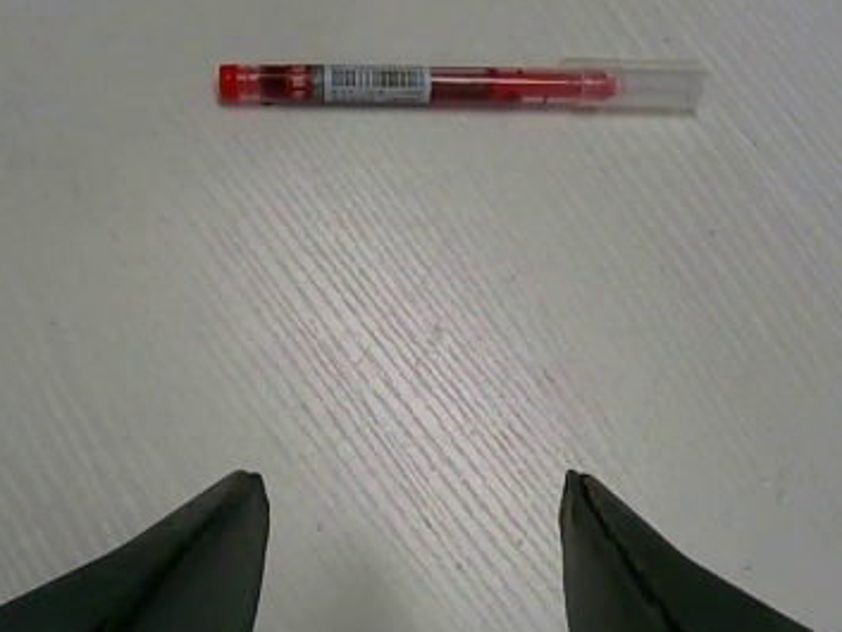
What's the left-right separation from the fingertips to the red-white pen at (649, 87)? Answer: 6.4 centimeters right
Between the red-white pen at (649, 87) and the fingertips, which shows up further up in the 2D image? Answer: the red-white pen at (649, 87)
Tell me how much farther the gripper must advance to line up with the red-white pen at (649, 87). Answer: 16.6 centimeters
